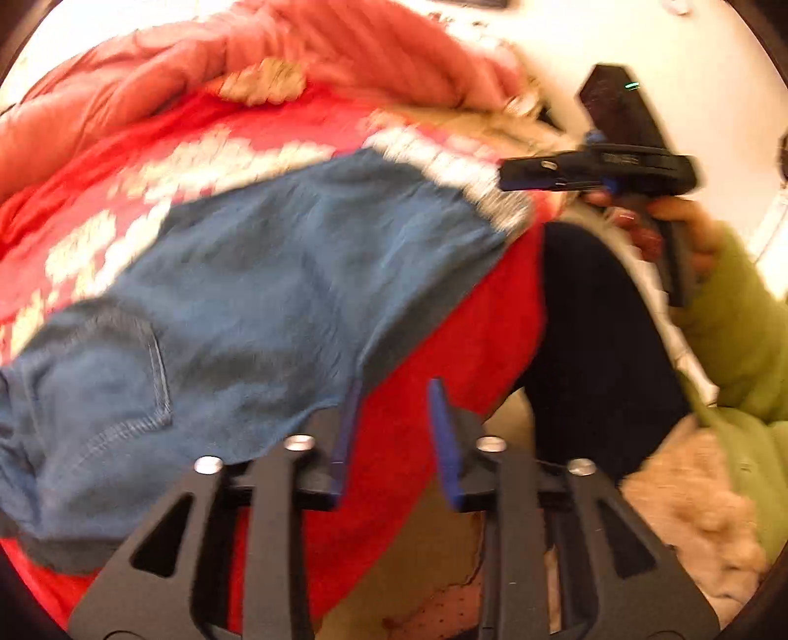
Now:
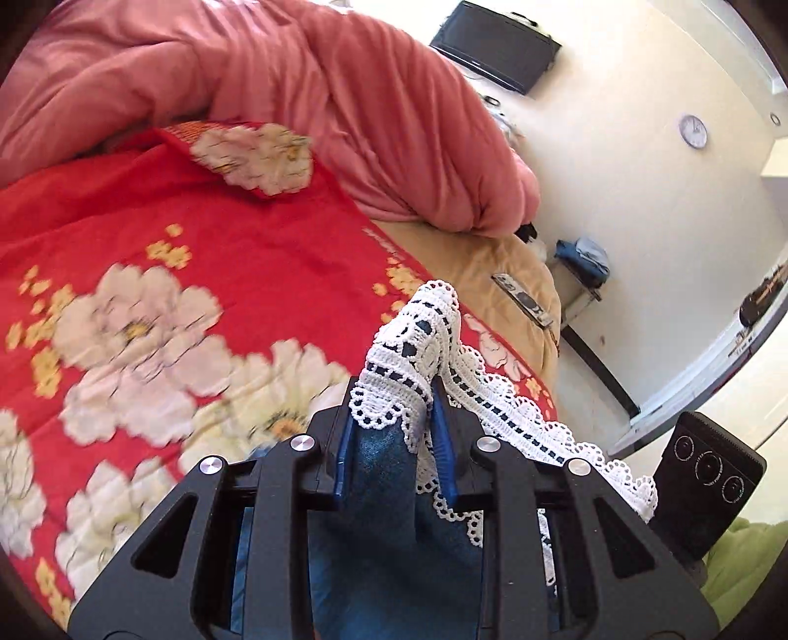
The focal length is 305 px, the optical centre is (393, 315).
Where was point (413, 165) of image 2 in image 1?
[380, 61]
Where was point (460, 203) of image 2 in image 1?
[427, 79]
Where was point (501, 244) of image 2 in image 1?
[499, 116]
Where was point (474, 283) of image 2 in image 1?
[459, 128]
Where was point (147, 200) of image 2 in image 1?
[197, 125]
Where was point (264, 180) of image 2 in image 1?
[272, 92]
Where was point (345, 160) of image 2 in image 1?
[331, 74]
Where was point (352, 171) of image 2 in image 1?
[338, 79]
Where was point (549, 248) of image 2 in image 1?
[580, 142]
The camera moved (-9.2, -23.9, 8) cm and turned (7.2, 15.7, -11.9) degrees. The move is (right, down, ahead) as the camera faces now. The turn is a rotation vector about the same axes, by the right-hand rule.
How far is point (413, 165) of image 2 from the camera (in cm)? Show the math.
Match in image 1: (380, 61)
Lens distortion: too large to triangulate
Depth by eye ~ 44.7 cm
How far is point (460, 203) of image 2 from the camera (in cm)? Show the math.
Match in image 1: (427, 79)
Lens distortion: too large to triangulate
Depth by eye ~ 50.7 cm
